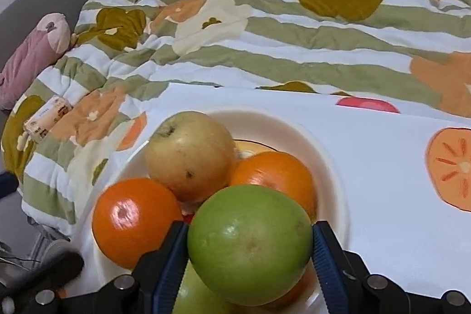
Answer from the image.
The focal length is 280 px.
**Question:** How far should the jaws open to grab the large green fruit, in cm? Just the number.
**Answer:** 4.9

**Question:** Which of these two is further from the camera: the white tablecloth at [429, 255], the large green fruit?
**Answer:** white tablecloth

